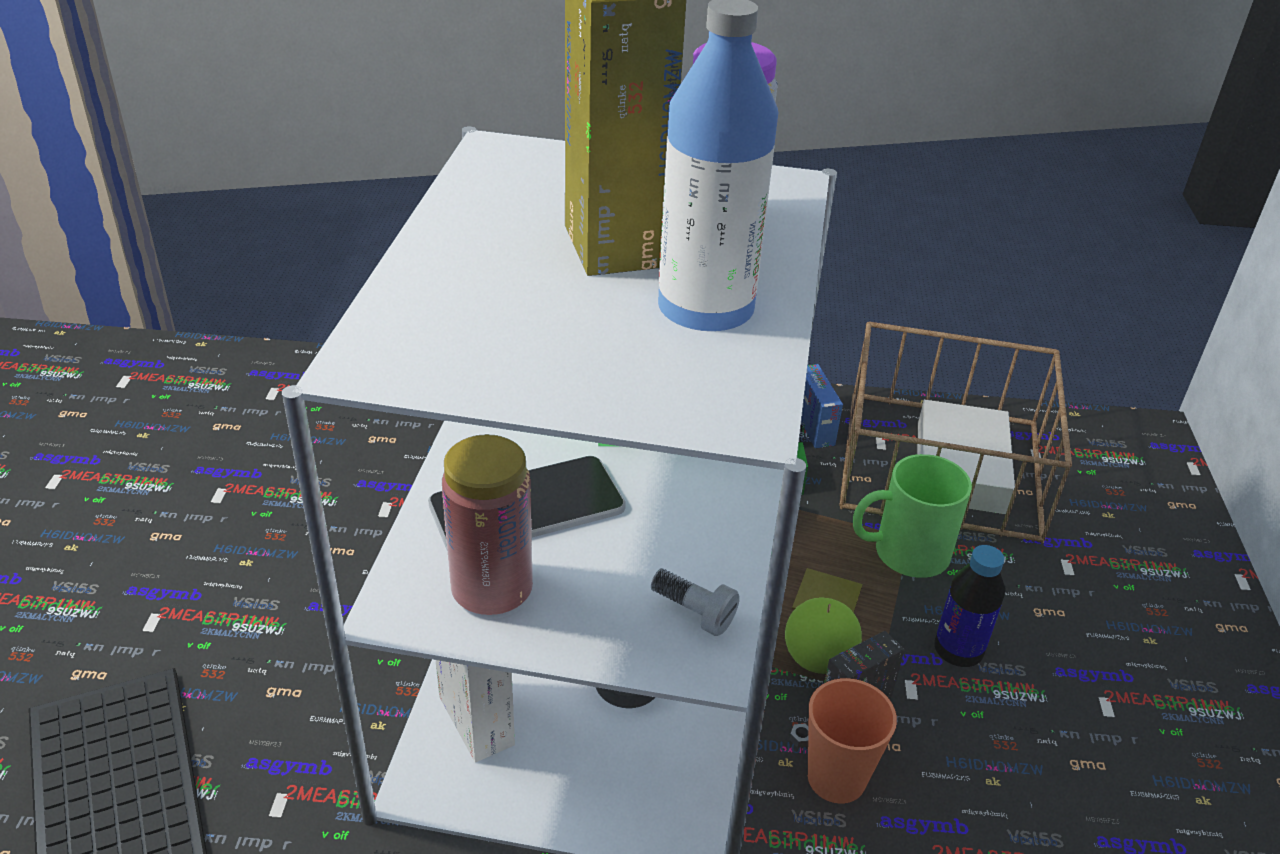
depth to the point at 947,96: 3857 mm.
nearer to lens (the point at 135,796 / the point at 1134,76): The point at 135,796.
the bottle at 971,608 depth beyond the bolt at 699,600: 250 mm.
the cup at 848,724 range from camera: 1087 mm.
the nut at 797,739 distance from lens: 1112 mm.
farther object (the point at 590,737 | the point at 410,414): The point at 590,737.
depth to the point at 443,438: 1075 mm.
3D distance between the nut at 797,739 and the cup at 848,724: 54 mm.
